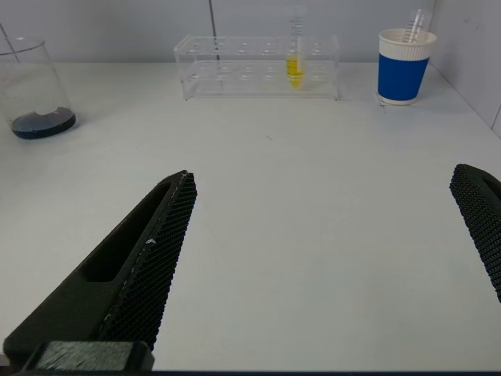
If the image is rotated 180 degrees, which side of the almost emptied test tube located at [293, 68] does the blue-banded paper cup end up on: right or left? Left
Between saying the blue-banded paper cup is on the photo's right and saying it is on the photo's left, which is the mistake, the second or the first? The second
